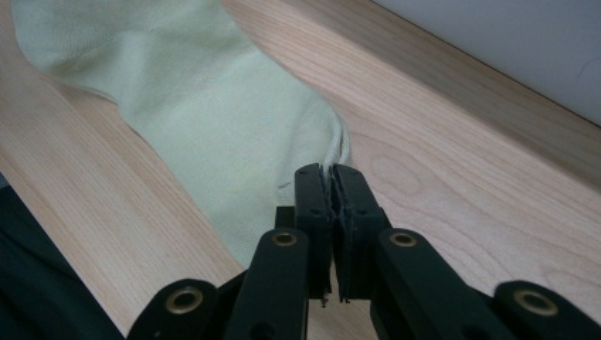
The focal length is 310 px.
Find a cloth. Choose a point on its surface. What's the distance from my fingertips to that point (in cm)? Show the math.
Where the fingertips would meet: pixel (324, 187), depth ~ 11.2 cm
Cloth: pixel (237, 123), depth ~ 13.7 cm
Ahead = object depth - fingertip depth = 13.7 - 11.2 = 2.5 cm
Right of the fingertips ~ -3.7 cm
Down from the fingertips ~ -2.7 cm
Straight-line distance = sqrt(ahead**2 + right**2 + down**2) = sqrt(2.5**2 + (-3.7)**2 + (-2.7)**2) = 5.2 cm
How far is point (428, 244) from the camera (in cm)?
6.9
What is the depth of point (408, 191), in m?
0.13
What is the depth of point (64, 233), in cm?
15.5
